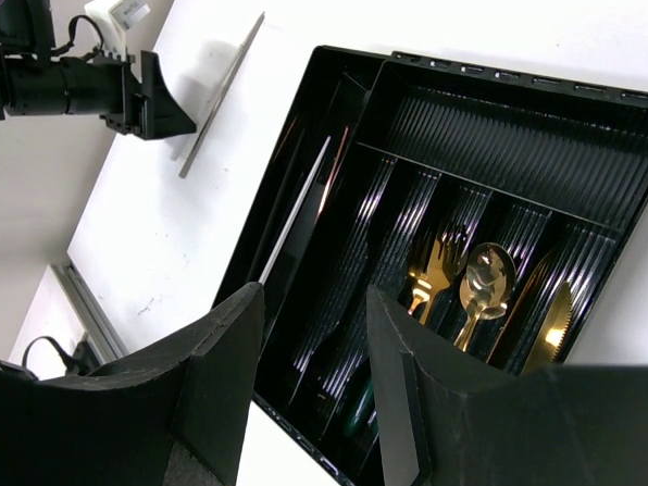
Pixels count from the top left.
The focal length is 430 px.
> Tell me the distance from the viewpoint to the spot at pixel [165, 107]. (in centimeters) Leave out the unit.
51.8
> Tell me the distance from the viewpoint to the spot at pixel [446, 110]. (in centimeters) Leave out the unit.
36.5
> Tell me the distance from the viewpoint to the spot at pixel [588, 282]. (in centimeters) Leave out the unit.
28.5
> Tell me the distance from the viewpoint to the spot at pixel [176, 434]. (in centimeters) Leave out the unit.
6.9
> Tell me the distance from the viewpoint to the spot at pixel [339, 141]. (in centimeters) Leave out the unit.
43.1
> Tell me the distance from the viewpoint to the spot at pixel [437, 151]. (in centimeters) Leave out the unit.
36.6
